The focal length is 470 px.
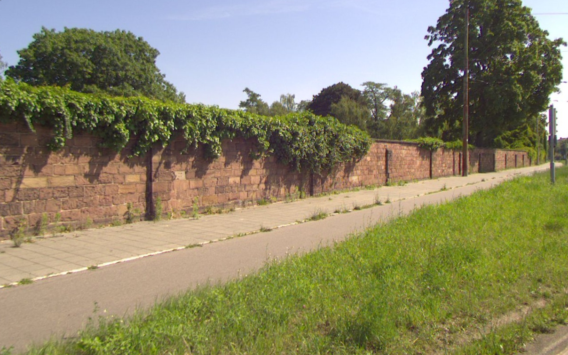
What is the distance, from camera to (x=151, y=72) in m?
59.1

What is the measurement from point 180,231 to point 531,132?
262ft

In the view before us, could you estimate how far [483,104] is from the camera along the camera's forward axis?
39732 millimetres

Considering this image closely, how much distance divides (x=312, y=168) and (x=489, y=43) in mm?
29459

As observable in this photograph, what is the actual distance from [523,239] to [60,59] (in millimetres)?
50941

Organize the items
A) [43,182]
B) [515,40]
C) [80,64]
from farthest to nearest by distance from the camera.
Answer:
[80,64]
[515,40]
[43,182]

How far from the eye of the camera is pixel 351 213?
11685 mm

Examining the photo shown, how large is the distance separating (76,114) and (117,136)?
0.97 metres

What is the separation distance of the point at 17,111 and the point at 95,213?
243 cm

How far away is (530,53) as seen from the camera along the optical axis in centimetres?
3650

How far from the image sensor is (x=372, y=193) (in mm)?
17184

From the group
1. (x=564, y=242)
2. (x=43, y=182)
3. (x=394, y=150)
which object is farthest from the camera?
(x=394, y=150)

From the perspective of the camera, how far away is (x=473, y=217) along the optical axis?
31.8 ft

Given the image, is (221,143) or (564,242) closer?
(564,242)

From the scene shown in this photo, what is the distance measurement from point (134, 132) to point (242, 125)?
11.9ft

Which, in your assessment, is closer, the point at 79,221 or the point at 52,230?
the point at 52,230

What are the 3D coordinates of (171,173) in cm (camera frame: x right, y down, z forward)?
(-257, -10, 1054)

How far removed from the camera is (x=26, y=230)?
305 inches

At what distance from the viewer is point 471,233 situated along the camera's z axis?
7934mm

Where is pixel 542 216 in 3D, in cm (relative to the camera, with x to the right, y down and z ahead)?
(522, 76, 982)

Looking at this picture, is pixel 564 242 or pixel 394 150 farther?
pixel 394 150

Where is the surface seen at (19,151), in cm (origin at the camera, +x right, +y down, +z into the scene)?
(-445, -43, 763)

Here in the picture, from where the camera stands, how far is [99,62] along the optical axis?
52.4m
